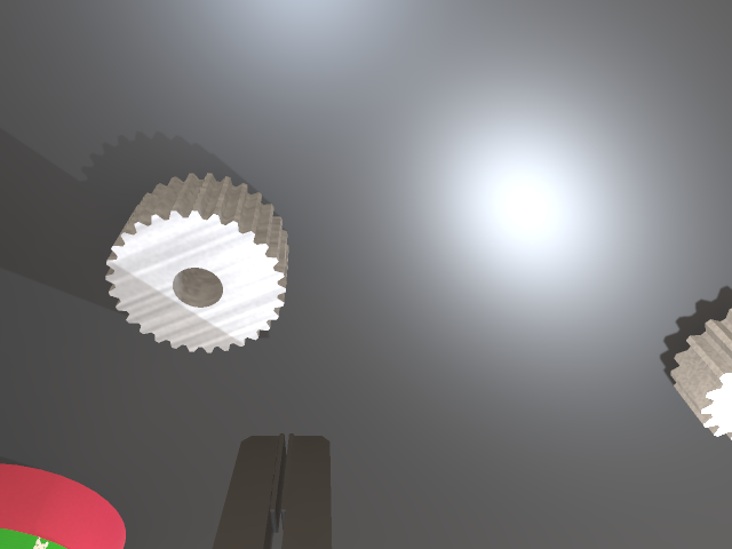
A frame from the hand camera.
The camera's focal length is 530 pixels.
Prompt: How far is the gear seen at column 207, row 240 from where the picture was taken? In centimeters, please. Return JSON.
Response: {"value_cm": 8.0}

Prompt: How far is point column 349, row 100 from where the picture was taken? In centimeters, please. Return JSON.
Response: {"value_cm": 8.3}

Prompt: How far is point column 344, row 371 from where the picture was taken? In centimeters, please. Return JSON.
Response: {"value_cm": 11.6}

